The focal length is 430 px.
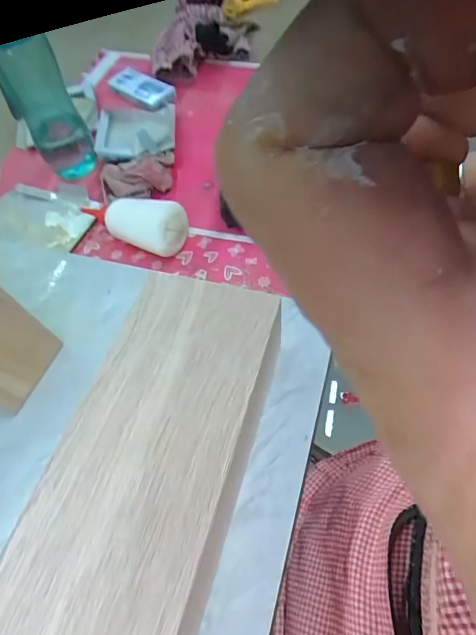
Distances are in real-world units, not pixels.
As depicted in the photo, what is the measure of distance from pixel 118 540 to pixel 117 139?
23.86 inches

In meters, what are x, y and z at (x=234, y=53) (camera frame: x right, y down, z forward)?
(-0.005, -0.462, 0.761)

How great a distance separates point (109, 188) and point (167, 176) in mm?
83

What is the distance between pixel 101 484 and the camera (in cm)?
29.5

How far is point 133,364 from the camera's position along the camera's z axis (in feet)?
1.13

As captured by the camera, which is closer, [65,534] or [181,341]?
[65,534]

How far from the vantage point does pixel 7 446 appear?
0.41 m

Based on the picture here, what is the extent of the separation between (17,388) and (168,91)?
1.727ft

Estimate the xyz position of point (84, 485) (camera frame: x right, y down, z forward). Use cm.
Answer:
(-10.4, 11.5, 29.5)

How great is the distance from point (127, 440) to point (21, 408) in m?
0.18

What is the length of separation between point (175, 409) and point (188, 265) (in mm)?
245

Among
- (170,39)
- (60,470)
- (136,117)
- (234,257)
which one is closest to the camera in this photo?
(60,470)

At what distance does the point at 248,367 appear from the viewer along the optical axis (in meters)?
0.34

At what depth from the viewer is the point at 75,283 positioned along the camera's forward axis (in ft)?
1.66

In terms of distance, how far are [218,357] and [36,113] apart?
1.612 feet

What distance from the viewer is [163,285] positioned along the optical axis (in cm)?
38.3

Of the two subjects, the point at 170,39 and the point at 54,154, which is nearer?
the point at 54,154

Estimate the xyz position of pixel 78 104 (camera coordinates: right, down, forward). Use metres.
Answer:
(-0.276, -0.369, 0.752)

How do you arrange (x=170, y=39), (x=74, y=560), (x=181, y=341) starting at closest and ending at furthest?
(x=74, y=560)
(x=181, y=341)
(x=170, y=39)

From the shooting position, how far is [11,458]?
404 millimetres

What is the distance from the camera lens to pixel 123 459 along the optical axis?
30.4cm

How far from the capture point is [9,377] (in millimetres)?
417

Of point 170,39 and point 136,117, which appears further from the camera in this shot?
point 170,39
